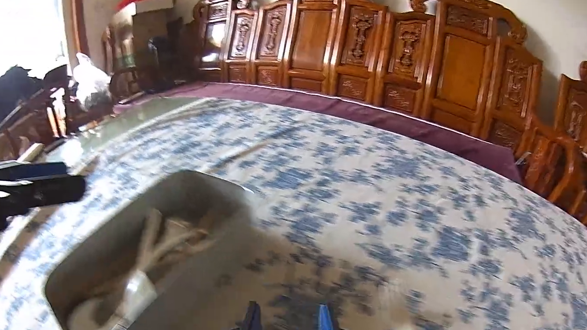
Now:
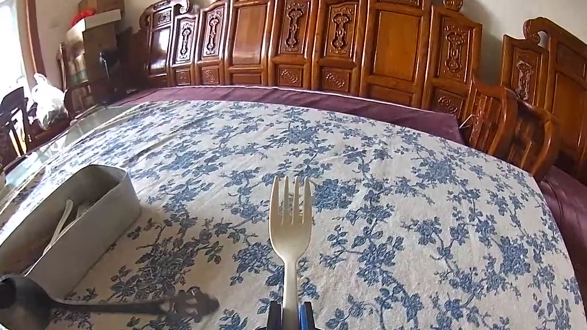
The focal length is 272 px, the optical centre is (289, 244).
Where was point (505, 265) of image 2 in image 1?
[574, 321]
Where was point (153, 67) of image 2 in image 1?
[205, 60]
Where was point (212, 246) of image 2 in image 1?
[358, 293]
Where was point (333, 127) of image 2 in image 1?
[430, 163]
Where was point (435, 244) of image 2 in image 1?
[532, 301]
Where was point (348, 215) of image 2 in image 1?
[471, 268]
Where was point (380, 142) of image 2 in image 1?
[474, 186]
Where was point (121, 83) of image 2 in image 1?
[170, 73]
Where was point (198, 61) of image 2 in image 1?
[255, 60]
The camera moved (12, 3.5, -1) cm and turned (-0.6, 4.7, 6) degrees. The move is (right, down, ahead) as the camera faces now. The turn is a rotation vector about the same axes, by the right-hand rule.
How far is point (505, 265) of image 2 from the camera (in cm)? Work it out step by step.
In image 1: (574, 321)
Lens distortion: too large to triangulate
Depth by eye: about 22.2 cm
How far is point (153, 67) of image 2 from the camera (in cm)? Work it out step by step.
In image 1: (205, 60)
Lens distortion: too large to triangulate
Depth by eye: about 135.5 cm
